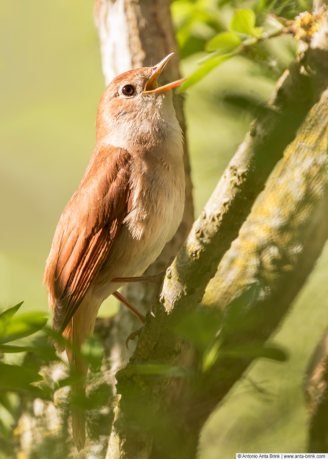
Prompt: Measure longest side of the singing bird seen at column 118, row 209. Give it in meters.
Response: About 0.160 m.

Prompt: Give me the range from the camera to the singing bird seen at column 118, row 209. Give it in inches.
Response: About 8.7 in.

